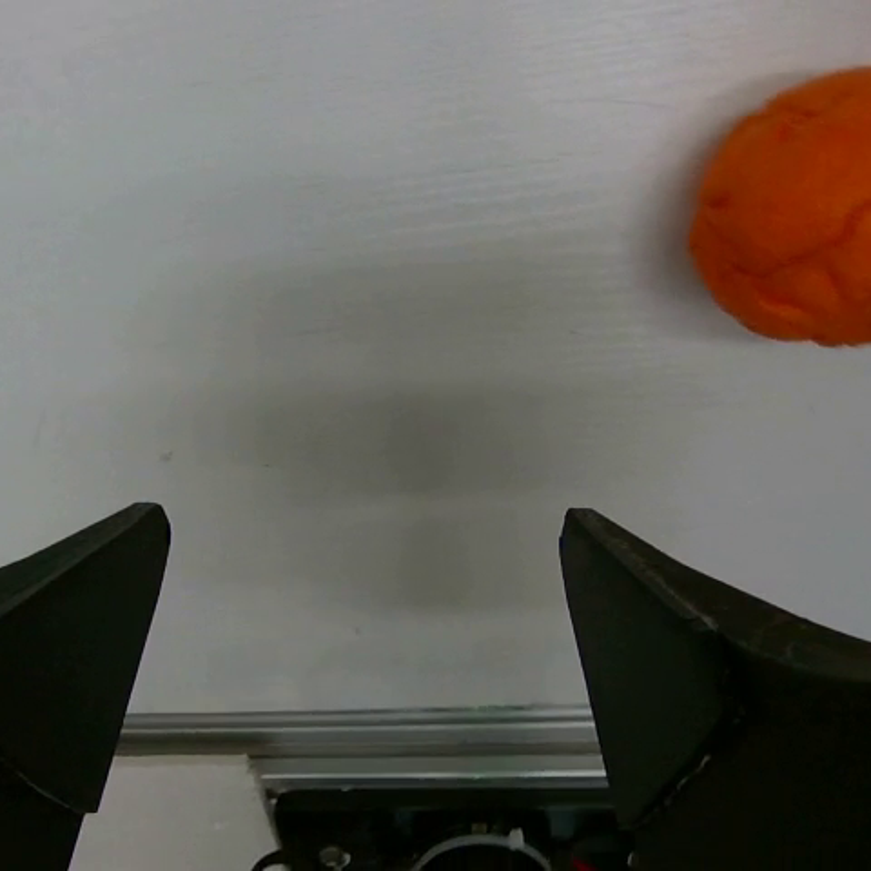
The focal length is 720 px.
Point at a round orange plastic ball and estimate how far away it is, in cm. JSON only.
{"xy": [835, 204], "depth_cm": 15.1}
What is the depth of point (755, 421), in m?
0.237
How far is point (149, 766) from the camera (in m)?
0.341
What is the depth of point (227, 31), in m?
0.198
